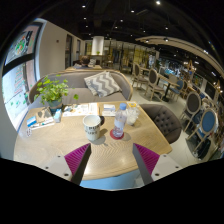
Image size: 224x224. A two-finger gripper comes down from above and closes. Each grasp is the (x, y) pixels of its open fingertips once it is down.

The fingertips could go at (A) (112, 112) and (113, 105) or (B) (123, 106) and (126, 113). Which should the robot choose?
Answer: B

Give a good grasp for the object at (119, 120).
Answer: [[116, 108], [128, 110]]

